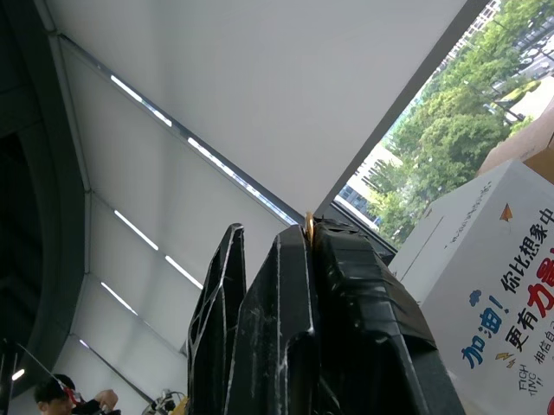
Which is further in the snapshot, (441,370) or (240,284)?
(240,284)

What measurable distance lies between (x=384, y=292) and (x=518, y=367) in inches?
7.36

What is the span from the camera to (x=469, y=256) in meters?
0.208

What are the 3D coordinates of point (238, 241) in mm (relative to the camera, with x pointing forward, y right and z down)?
(95, -9, 9)

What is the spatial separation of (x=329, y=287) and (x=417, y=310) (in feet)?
0.055

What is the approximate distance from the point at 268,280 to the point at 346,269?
0.051 feet

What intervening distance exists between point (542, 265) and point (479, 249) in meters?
0.038

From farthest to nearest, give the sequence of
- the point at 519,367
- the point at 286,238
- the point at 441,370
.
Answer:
1. the point at 519,367
2. the point at 286,238
3. the point at 441,370

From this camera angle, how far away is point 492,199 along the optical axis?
0.732 ft

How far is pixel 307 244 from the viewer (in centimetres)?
7.9

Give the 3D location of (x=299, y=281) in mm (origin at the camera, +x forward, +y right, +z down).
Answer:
(66, 5, 14)

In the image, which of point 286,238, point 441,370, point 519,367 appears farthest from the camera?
point 519,367

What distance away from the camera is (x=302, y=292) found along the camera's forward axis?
63 mm

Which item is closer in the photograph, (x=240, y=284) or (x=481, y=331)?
(x=240, y=284)

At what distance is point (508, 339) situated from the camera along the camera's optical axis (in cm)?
19.4

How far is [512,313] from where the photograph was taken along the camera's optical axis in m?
0.198

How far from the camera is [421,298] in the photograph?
207 mm

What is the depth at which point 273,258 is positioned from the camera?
75mm

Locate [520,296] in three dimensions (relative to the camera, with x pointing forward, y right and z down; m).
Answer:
(0.201, 0.149, 0.052)

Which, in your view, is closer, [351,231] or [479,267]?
[351,231]

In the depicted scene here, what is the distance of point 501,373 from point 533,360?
21mm

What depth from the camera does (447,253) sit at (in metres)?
0.219
